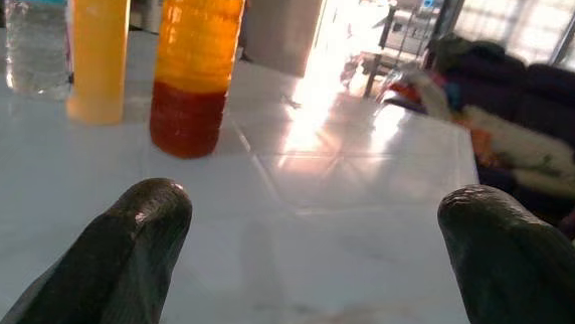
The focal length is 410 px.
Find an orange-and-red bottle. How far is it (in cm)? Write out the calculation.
Pixel: (197, 48)
Edges: (158, 37), (235, 54)
Size in the image = sqrt((235 - 158)^2 + (54 - 37)^2) = 79 px
True size: about 6.4 cm
Distance = focal length * true size / size in the image = 410 * 6.4 / 79 = 33.2 cm
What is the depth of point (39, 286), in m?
0.061
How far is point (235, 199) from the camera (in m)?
0.311
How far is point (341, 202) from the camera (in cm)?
34.9
